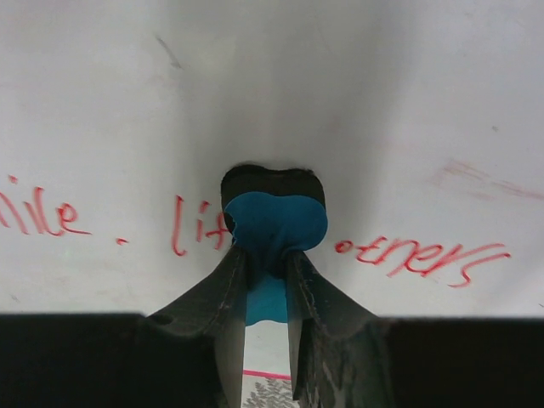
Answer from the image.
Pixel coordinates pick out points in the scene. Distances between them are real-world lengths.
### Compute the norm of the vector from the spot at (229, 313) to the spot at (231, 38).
7.5 cm

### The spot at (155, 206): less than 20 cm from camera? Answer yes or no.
yes

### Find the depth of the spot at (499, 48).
9.8 cm

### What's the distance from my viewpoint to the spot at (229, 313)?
8.1 cm

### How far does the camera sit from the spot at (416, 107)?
11.2 cm

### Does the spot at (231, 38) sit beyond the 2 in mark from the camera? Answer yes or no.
yes

